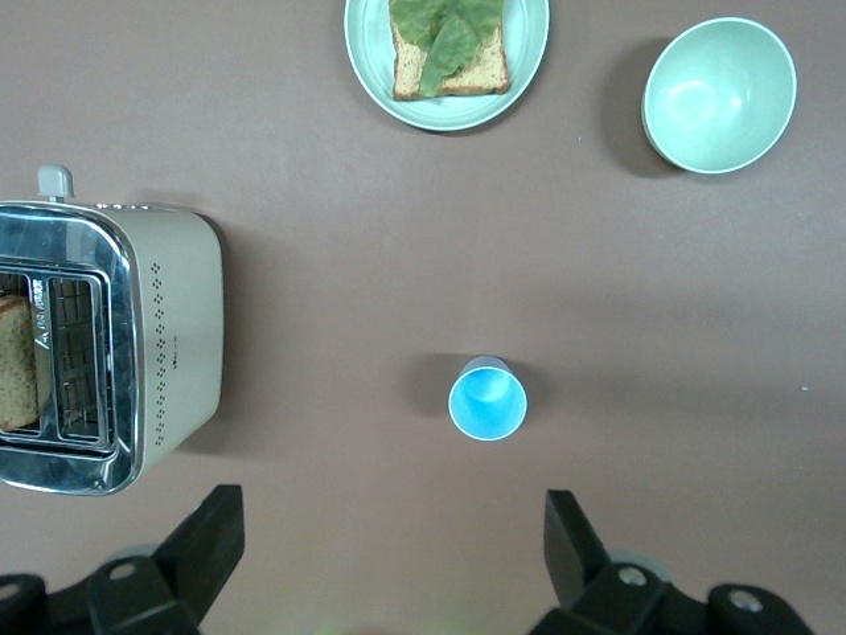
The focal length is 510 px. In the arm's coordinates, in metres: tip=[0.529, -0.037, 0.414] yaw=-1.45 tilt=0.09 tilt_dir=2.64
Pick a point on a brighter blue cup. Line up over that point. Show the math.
Brighter blue cup: pixel (489, 402)
Where the gripper would land: (437, 318)
Error right in the image ~ 0.057 m
Error up in the image ~ -0.097 m
Image right, in the arm's axes = (cos(yaw), sin(yaw)) = (cos(-1.45), sin(-1.45)) = (0.121, -0.993)
Image up, in the arm's axes = (-sin(yaw), cos(yaw)) = (0.993, 0.121)
Move = error right * image right + error up * image up = 0.057 * (0.121, -0.993) + (-0.097) * (0.993, 0.121) = (-0.089, -0.068) m
Target = tip + move = (0.529, -0.037) + (-0.089, -0.068) = (0.440, -0.105) m
Distance to move = sqrt((-0.089)**2 + (-0.068)**2) = 0.112 m
Already lined up (within 0.02 m)? 0.112 >= 0.02, so no
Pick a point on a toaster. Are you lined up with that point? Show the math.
Toaster: pixel (122, 281)
Where the gripper would land: (437, 318)
Error right in the image ~ -0.244 m
Error up in the image ~ 0.062 m
Image right, in the arm's axes = (cos(yaw), sin(yaw)) = (cos(-1.45), sin(-1.45)) = (0.121, -0.993)
Image up, in the arm's axes = (-sin(yaw), cos(yaw)) = (0.993, 0.121)
Move = error right * image right + error up * image up = -0.244 * (0.121, -0.993) + 0.062 * (0.993, 0.121) = (0.032, 0.250) m
Target = tip + move = (0.529, -0.037) + (0.032, 0.250) = (0.561, 0.213) m
Distance to move = sqrt(0.032**2 + 0.250**2) = 0.252 m
Lined up (within 0.02 m)? 0.252 >= 0.02, so no
